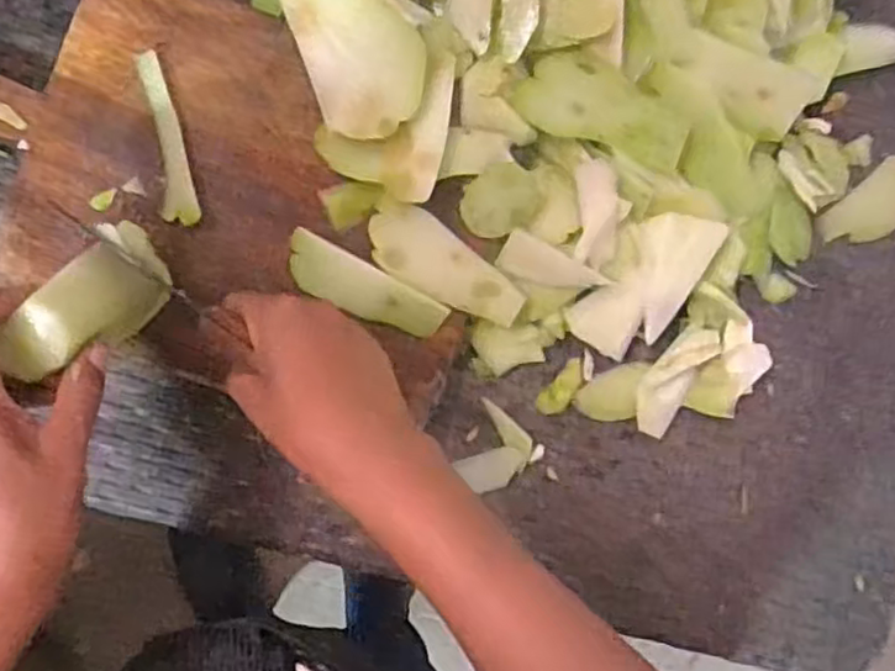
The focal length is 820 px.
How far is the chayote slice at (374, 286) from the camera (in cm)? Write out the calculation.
Endpoints: (289, 242), (443, 323)
Actual span ≈ 10.8 cm
Span in the image = √((443 − 289)² + (323 − 242)²) = 174 px
Depth = focal length × actual span ÷ span in the image = 820 × 10.8 ÷ 174 = 50.9 cm
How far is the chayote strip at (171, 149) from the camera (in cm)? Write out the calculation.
Endpoints: (142, 52), (185, 226)
Actual span ≈ 11.1 cm
Span in the image = √((185 − 142)² + (226 − 52)²) = 179 px
Depth = focal length × actual span ÷ span in the image = 820 × 11.1 ÷ 179 = 50.8 cm
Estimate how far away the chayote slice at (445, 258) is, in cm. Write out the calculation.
Endpoints: (368, 220), (520, 310)
Actual span ≈ 11.2 cm
Span in the image = √((520 − 368)² + (310 − 220)²) = 177 px
Depth = focal length × actual span ÷ span in the image = 820 × 11.2 ÷ 177 = 51.9 cm
